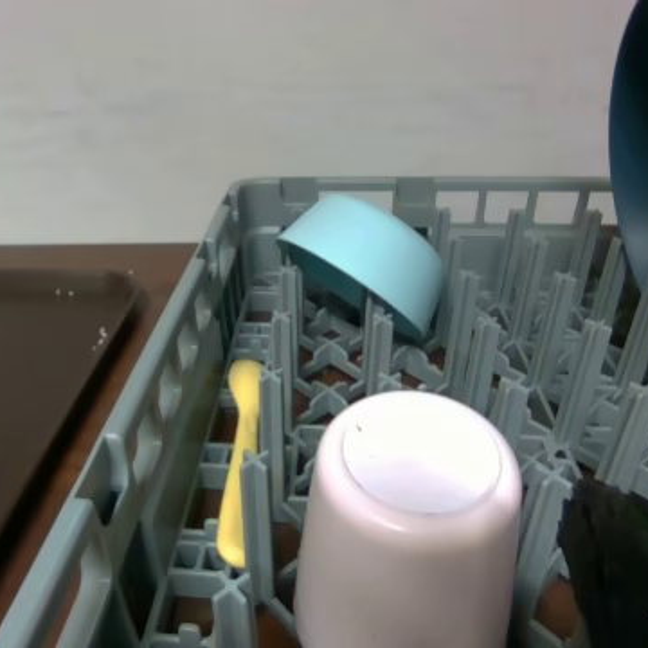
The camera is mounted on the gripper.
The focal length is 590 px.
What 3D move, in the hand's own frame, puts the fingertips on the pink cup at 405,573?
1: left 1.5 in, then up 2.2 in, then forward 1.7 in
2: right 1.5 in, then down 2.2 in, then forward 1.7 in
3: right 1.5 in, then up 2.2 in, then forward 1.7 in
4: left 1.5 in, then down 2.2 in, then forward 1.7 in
2
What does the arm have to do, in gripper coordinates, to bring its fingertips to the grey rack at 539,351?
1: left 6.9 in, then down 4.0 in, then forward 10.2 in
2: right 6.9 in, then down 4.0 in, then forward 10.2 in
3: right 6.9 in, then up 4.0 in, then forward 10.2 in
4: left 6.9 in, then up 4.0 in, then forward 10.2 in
2
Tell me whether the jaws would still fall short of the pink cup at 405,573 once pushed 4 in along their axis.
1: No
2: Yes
1
